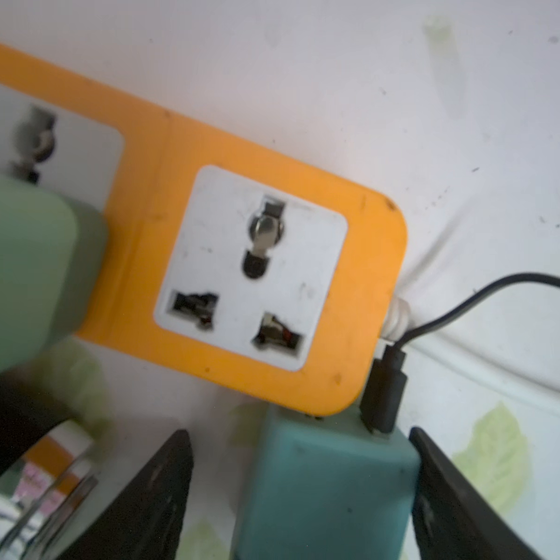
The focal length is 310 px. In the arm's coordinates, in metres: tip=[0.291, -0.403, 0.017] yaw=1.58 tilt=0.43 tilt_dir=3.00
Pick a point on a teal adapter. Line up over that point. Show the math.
Teal adapter: pixel (328, 484)
Spot straight below the gripper: (301, 448)
Offset right in the picture ≈ 0.005 m
Offset up in the picture ≈ 0.007 m, ignoring height (the point only appears below the landing spot because of the viewpoint)
Picture right, in the arm's axes = (cos(yaw), sin(yaw)) = (cos(1.58), sin(1.58)) = (-0.009, 1.000)
Picture up, in the arm's axes = (-sin(yaw), cos(yaw)) = (-1.000, -0.009)
Move = offset right × picture right + offset up × picture up = 0.005 × (-0.009, 1.000) + 0.007 × (-1.000, -0.009) = (-0.007, 0.005) m
Target = tip + move = (0.291, -0.403) + (-0.007, 0.005) = (0.284, -0.398) m
Distance to move = √((-0.007)² + 0.005²) = 0.009 m
Lined up before the move (within 0.02 m)? 0.009 < 0.02, so yes
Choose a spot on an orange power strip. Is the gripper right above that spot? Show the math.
Orange power strip: pixel (153, 194)
Spot straight below the gripper: (301, 448)
Offset right in the picture ≈ -0.032 m
Offset up in the picture ≈ 0.066 m
Picture right, in the arm's axes = (cos(yaw), sin(yaw)) = (cos(1.58), sin(1.58)) = (-0.009, 1.000)
Picture up, in the arm's axes = (-sin(yaw), cos(yaw)) = (-1.000, -0.009)
Move = offset right × picture right + offset up × picture up = -0.032 × (-0.009, 1.000) + 0.066 × (-1.000, -0.009) = (-0.066, -0.033) m
Target = tip + move = (0.291, -0.403) + (-0.066, -0.033) = (0.225, -0.436) m
Distance to move = √((-0.066)² + (-0.033)²) = 0.074 m
Lined up (within 0.02 m)? 0.074 ≥ 0.02, so no
